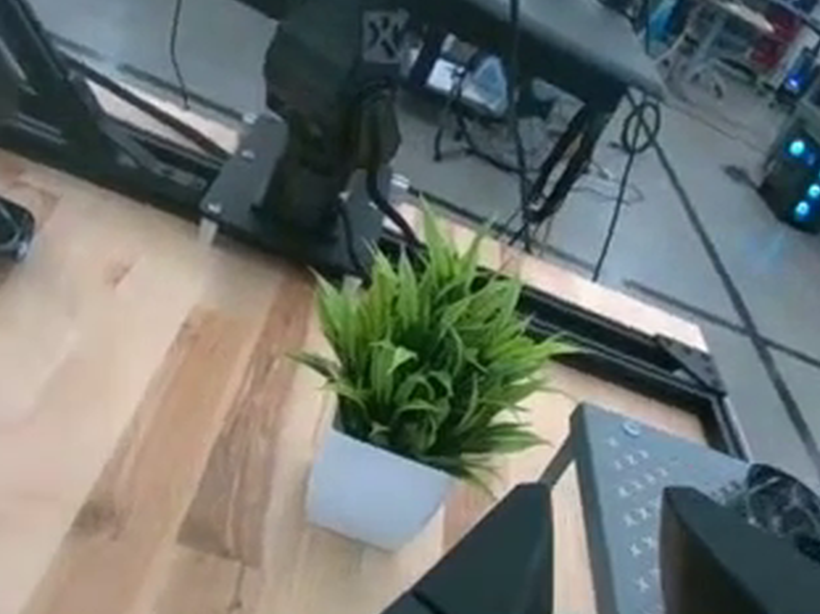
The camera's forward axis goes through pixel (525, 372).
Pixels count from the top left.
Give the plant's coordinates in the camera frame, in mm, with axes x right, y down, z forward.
(-40, -3, 385)

